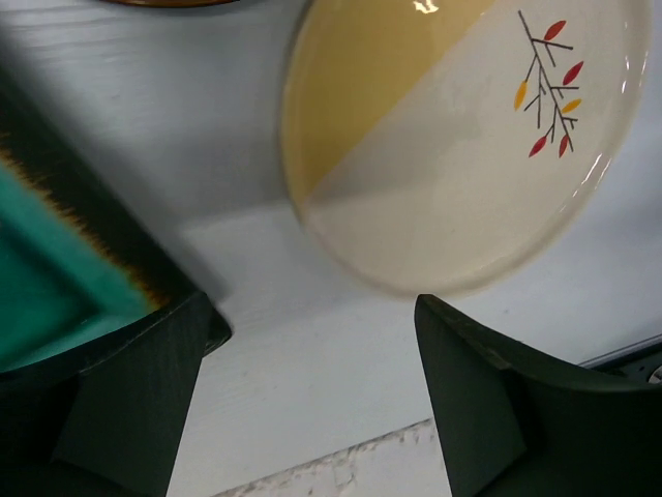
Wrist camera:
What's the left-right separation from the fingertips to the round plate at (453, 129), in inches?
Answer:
right: 2.8 in
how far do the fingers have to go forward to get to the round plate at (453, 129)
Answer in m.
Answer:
0.102 m
